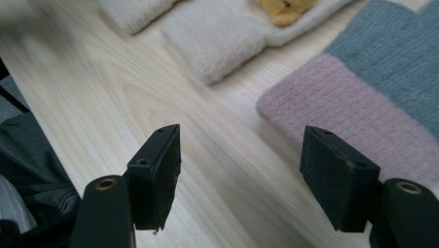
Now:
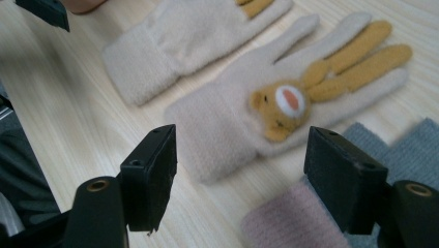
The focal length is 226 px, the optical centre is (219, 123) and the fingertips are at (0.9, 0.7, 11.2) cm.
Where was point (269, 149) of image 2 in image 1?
[279, 33]
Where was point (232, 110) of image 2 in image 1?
[233, 9]
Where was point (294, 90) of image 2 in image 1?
out of view
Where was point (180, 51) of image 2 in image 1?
out of view
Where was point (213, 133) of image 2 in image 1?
[215, 28]
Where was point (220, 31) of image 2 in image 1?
out of view
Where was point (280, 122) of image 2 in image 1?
[287, 2]
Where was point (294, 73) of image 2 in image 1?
out of view
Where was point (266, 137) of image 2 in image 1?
[274, 23]
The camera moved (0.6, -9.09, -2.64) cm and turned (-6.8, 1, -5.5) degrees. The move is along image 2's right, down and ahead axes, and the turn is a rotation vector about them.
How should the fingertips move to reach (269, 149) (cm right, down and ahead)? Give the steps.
Match in image 1: (279, 33)
Lens distortion: small
With the camera's turn undone = (279, 33) rotated by (6.8, -1, 5.5) degrees = (288, 7)
Parallax in y = 7 − 149 = -142 px
Pixels from centre = 7 − 123 = -116 px
Depth = (focal length × move down − pixels from centre × move ahead) / parallax = (226 × (-9.09) − (-116) × (-2.64)) / (-142) = (-2054.34 − 306.24) / (-142) = -2360.58 / (-142) = 16.6 cm
Right of the camera = (x − centre x) × depth / focal length = (269 − 219) × 16.6 / 226 = 3.7 cm
Down from the camera = (y − centre y) × depth / focal length = (149 − 123) × 16.6 / 226 = 1.9 cm
Offset = (right, down, depth) − fingertips = (3.7, 1.9, 16.6) − (0.9, 0.7, 11.2) = (2.8, 1.2, 5.4) cm
Would closing now pinch that exact spot? no
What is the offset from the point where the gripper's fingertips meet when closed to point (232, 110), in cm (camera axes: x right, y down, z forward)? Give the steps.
Match in image 1: (233, 9)
Lens distortion: small
With the camera's turn undone = (233, 9) rotated by (6.8, -1, 5.5) degrees = (243, -25)
Parallax in y = -25 − 110 = -135 px
Pixels from centre = -25 − 123 = -148 px
Depth = (focal length × move down − pixels from centre × move ahead) / parallax = (226 × (-9.09) − (-148) × (-2.64)) / (-135) = (-2054.34 − 390.72) / (-135) = -2445.06 / (-135) = 18.1 cm
Right of the camera = (x − centre x) × depth / focal length = (232 − 219) × 18.1 / 226 = 1.0 cm
Down from the camera = (y − centre y) × depth / focal length = (110 − 123) × 18.1 / 226 = -1.0 cm
Offset = (right, down, depth) − fingertips = (1.0, -1.0, 18.1) − (0.9, 0.7, 11.2) = (0.1, -1.7, 6.9) cm
Would closing now pinch that exact spot? no
